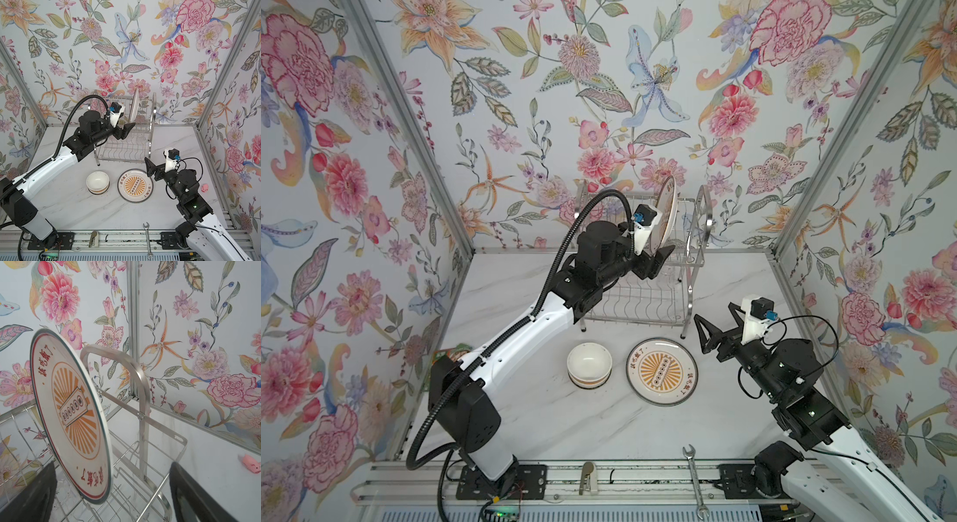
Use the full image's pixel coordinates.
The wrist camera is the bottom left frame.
Sideways, where's the dish rack near (141, 387) compared to the fingertips? Round it.
0.04 meters to the right.
What's the remaining forward stroke to the dish rack near (141, 387)? Round it.
0.13 meters.
